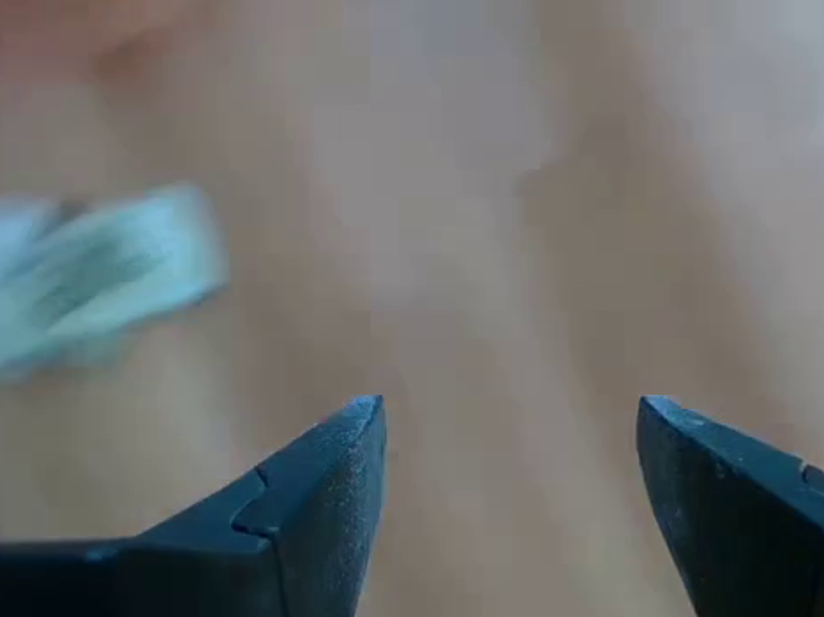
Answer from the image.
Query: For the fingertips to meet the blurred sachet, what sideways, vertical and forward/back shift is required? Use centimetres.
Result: Left: 12.7 cm, up: 0.7 cm and forward: 5.8 cm
